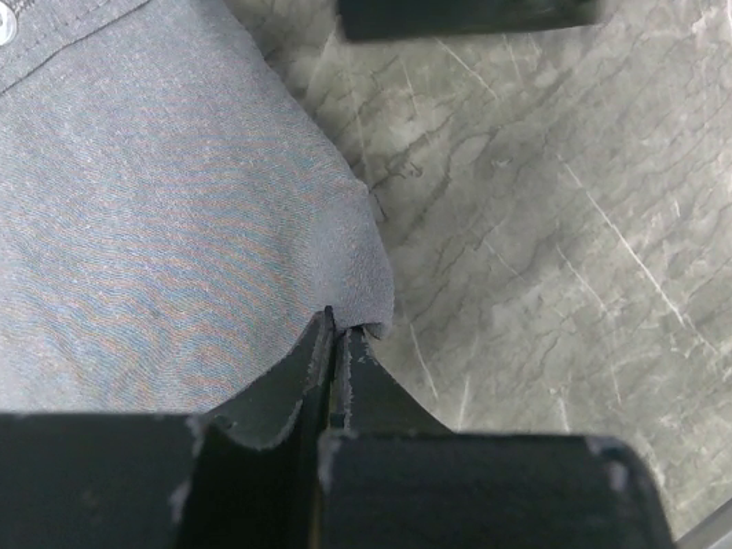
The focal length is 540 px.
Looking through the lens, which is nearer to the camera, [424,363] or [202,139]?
[202,139]

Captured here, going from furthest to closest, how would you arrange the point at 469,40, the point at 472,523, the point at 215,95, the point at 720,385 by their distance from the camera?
1. the point at 720,385
2. the point at 469,40
3. the point at 215,95
4. the point at 472,523

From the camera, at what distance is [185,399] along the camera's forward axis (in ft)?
0.59

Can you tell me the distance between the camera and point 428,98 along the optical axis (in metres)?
0.20

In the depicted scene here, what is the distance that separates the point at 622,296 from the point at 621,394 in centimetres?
4.0

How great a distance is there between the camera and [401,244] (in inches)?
7.94

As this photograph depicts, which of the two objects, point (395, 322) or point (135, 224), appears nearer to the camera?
point (135, 224)

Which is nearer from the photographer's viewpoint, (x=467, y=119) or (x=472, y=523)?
(x=472, y=523)

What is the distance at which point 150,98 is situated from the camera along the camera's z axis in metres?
0.17

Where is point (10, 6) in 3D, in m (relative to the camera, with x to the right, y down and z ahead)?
(-0.113, -0.086, 0.167)

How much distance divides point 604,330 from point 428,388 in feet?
0.25

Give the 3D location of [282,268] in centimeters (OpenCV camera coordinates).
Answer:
(-2.6, -0.2, 17.1)

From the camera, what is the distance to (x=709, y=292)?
0.722ft

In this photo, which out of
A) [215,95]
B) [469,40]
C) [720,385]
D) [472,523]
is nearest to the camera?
[472,523]

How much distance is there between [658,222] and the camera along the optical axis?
21.3 centimetres

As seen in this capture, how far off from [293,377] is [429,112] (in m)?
0.13

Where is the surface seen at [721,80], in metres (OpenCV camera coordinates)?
(0.140, -0.077, 0.210)

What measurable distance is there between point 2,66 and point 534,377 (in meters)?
0.22

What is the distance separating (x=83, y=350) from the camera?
7.05 inches

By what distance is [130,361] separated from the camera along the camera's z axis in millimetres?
179

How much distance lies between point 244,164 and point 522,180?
0.341 ft

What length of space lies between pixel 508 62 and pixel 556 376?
123 mm

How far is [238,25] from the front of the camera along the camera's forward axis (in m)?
0.18
